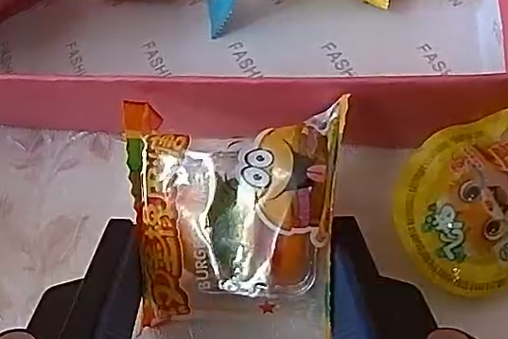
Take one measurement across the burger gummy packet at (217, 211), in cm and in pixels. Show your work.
Physical size ~ 3.8 cm
Endpoints: (135, 214), (332, 208)
Apparent size = sqrt((332 - 135)**2 + (214 - 208)**2) = 197 px
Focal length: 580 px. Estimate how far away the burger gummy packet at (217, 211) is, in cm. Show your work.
Depth = focal length * physical size / apparent size = 580 * 3.8 / 197 = 11.2 cm
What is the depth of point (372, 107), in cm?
12.3
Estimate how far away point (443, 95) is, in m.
0.116
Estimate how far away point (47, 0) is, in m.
0.193
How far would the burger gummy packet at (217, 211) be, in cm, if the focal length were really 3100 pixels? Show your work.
Depth = focal length * physical size / apparent size = 3100 * 3.8 / 197 = 59.8 cm
